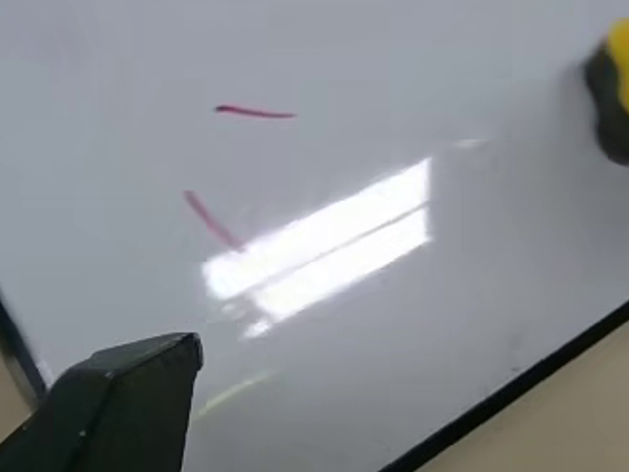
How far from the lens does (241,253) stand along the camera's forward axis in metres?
0.177

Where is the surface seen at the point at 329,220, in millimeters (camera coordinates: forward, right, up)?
(186, 4, 3)

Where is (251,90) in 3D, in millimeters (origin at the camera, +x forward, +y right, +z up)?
(192, -15, 36)

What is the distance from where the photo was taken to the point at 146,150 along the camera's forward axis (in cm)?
17.8

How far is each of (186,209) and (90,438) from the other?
0.110 m

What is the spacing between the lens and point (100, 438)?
71mm

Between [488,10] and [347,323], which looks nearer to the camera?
[347,323]

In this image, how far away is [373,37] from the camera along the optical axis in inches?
8.23

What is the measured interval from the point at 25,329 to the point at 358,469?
76mm

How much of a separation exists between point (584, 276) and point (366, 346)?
0.069 metres

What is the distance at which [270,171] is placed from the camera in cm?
18.6

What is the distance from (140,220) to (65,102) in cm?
3.1

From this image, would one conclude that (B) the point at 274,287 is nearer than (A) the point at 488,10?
Yes

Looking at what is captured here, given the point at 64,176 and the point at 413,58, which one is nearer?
the point at 64,176

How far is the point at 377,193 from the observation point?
193 millimetres

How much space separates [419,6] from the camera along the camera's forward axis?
0.218 meters

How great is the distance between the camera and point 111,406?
0.074 metres

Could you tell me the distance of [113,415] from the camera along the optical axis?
0.244 feet

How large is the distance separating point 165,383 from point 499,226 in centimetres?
12.9

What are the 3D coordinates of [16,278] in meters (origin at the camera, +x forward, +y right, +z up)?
(0.159, -0.060, -0.009)

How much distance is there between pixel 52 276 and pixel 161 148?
0.127 ft
